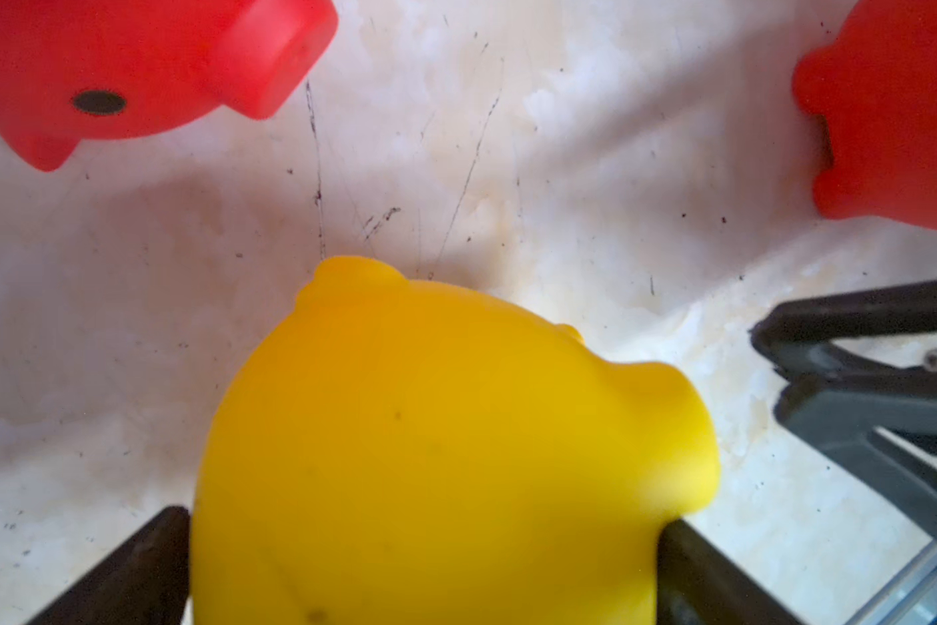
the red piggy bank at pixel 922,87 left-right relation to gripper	right
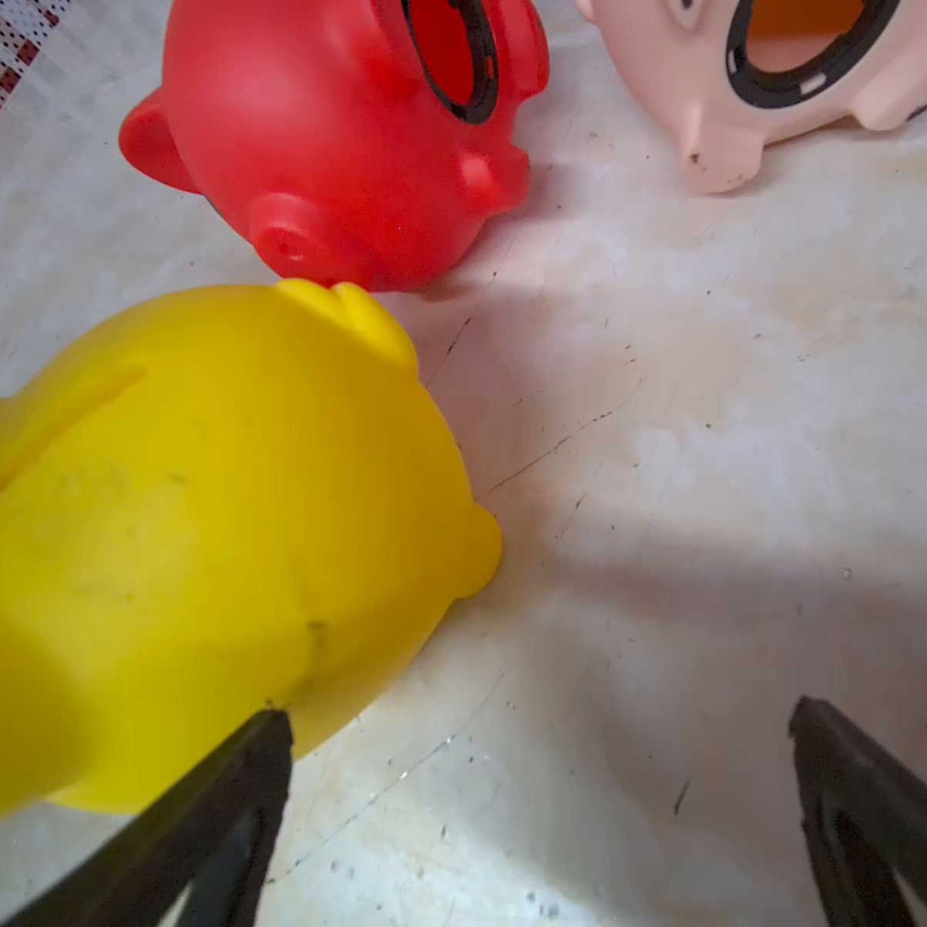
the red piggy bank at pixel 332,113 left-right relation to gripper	left
